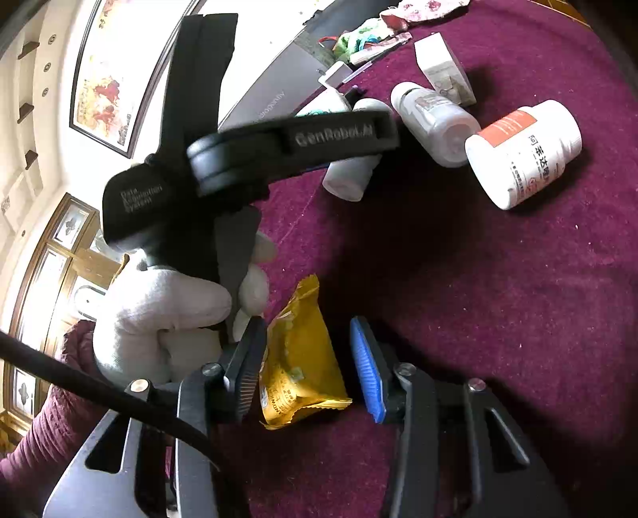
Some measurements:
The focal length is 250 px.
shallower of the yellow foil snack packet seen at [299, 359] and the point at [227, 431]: The yellow foil snack packet seen at [299, 359].
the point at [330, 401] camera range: 97mm.
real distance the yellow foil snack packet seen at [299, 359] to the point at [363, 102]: 181mm.
